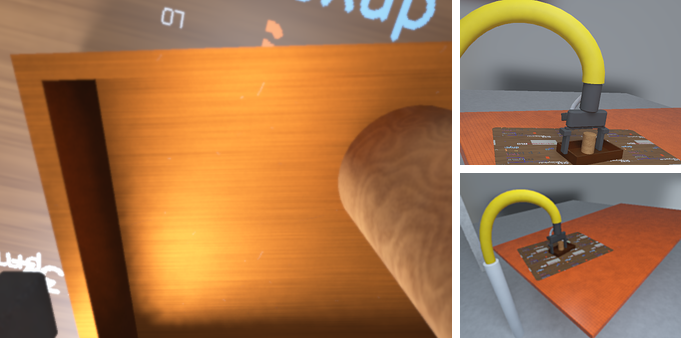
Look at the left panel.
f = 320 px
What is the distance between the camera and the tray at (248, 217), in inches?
The camera sees the tray at (248, 217) at a depth of 3.8 inches.

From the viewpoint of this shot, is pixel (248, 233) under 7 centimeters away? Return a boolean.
false

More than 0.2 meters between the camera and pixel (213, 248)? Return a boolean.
false

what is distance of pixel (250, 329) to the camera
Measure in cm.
Relative to the camera, pixel (250, 329) sits at a depth of 11.0 centimeters.

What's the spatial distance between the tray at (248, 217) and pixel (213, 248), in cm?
Between the tray at (248, 217) and pixel (213, 248), the distance is 1.5 centimeters.

